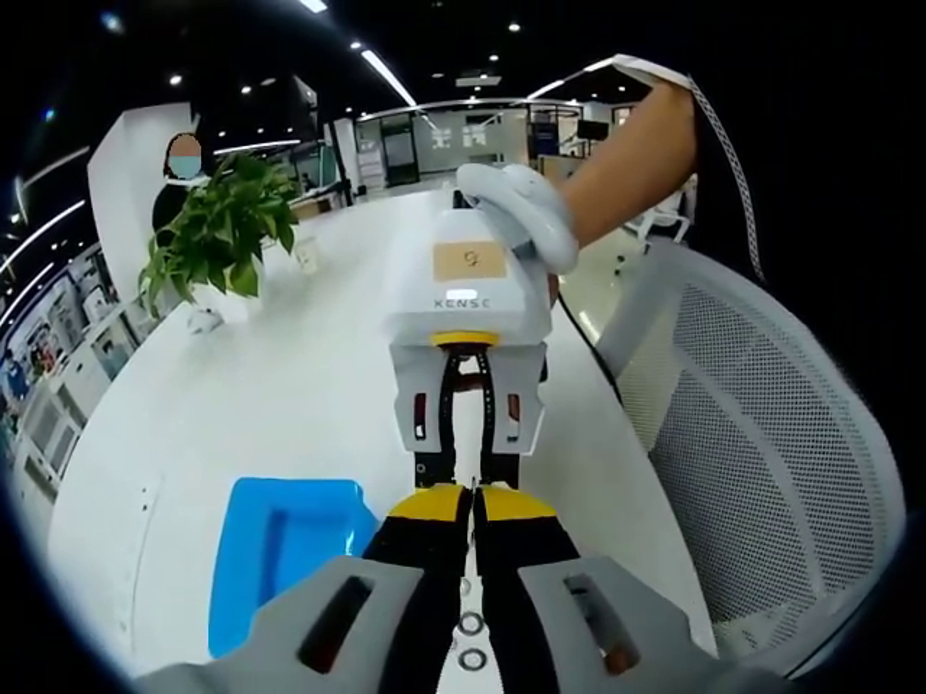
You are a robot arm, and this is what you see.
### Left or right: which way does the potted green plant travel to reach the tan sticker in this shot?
Right

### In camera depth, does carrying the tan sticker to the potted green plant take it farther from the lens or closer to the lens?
Farther

